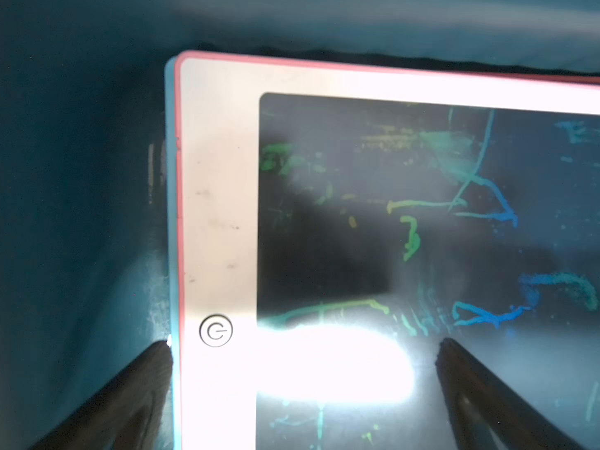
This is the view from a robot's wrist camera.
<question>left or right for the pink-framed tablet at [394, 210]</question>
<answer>Right</answer>
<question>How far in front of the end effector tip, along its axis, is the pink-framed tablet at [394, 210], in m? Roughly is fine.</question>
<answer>0.03 m</answer>
